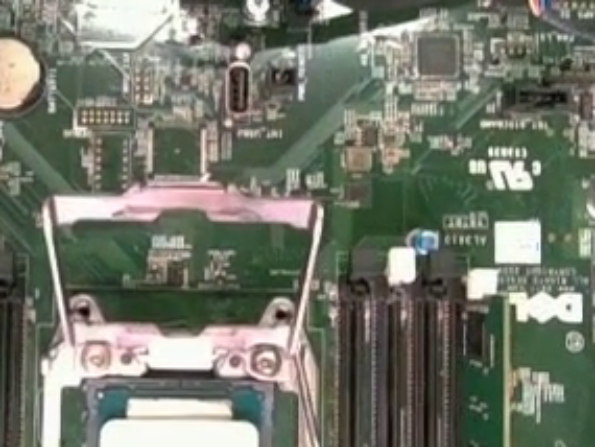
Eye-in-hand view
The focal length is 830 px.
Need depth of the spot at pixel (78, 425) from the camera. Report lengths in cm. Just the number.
22.3
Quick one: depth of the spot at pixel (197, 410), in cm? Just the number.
22.3
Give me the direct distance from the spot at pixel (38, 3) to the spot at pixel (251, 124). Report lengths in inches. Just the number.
2.8
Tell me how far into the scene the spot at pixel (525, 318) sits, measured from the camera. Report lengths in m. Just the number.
0.244
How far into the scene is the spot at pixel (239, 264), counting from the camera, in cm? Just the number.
23.3
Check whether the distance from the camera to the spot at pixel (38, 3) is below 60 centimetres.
Yep
